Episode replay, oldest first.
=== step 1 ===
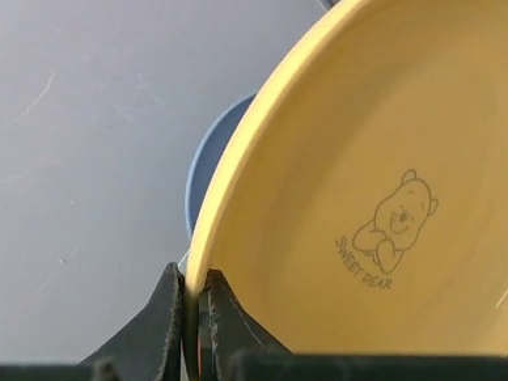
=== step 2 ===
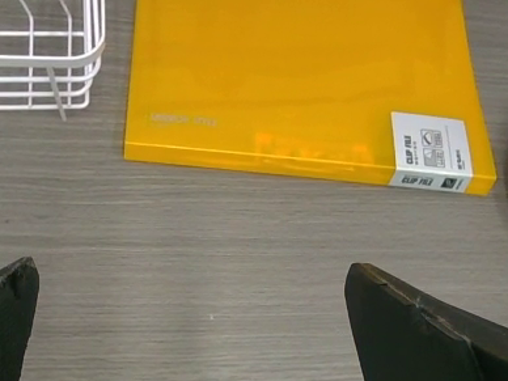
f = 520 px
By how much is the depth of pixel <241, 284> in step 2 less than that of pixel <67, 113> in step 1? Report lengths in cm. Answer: 10.9 cm.
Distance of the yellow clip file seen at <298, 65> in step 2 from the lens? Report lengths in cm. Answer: 44.9 cm.
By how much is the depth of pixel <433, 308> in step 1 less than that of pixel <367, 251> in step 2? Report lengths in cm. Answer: 20.6 cm.
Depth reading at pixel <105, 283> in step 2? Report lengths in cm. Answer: 36.7 cm.
